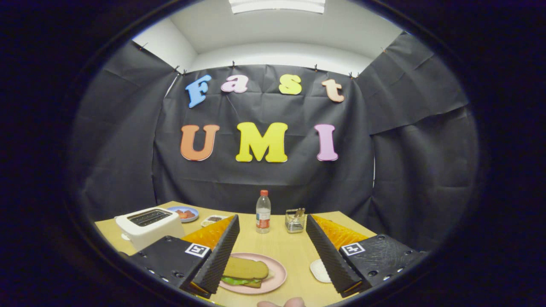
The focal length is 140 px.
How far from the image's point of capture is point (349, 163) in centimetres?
94.9

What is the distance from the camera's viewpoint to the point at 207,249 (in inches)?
2.47

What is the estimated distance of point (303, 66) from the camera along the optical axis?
104.2 centimetres

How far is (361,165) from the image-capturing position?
93.1 cm

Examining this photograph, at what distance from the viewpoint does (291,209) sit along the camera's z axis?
35.35 inches

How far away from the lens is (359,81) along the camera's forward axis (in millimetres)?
992

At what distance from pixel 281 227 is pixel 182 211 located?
1.835 ft

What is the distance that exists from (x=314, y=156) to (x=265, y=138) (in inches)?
14.76

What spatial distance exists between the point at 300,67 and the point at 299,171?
1.090m

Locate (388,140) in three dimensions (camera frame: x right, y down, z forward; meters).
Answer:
(0.837, -0.133, 0.770)

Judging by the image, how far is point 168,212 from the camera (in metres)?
0.272

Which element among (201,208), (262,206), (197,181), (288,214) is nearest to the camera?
(262,206)

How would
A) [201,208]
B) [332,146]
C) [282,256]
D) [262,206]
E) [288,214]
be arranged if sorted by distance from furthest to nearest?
1. [332,146]
2. [201,208]
3. [288,214]
4. [262,206]
5. [282,256]

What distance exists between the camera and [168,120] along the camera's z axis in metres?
0.841

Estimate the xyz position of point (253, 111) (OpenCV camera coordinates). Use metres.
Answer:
(-0.175, -0.380, 0.968)

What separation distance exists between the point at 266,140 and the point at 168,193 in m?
0.923

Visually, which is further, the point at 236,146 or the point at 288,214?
the point at 236,146

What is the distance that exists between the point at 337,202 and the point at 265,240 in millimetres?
693

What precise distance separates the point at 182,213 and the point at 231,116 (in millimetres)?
828

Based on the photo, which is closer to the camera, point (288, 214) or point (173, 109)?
point (288, 214)

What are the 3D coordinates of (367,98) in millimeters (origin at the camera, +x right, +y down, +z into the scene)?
(823, -597, 939)

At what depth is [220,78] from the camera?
0.979m

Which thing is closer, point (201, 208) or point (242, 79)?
point (201, 208)
